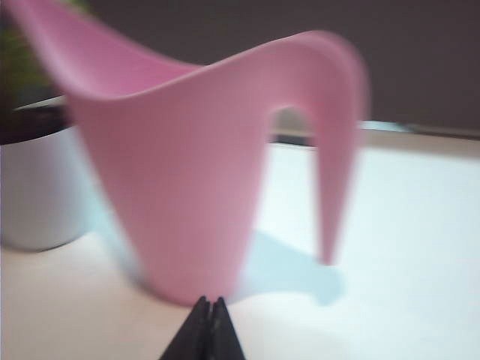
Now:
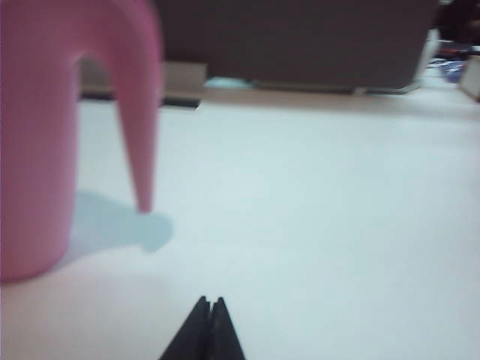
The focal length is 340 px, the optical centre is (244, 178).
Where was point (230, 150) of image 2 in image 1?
[395, 200]
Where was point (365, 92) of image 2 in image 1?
out of view
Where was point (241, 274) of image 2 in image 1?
out of view
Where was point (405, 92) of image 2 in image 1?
out of view
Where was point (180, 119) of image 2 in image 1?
hidden
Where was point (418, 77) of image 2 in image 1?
out of view
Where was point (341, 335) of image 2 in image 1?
out of view
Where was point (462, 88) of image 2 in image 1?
out of view
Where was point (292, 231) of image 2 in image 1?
out of view
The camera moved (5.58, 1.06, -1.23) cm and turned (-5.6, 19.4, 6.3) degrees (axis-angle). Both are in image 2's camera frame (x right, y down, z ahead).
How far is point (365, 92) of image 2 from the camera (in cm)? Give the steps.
Same point in image 1: out of view, so can't triangulate
Depth ≈ 73.7 cm
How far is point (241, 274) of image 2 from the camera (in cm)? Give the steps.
Same point in image 1: out of view, so can't triangulate
Depth ≈ 29.6 cm
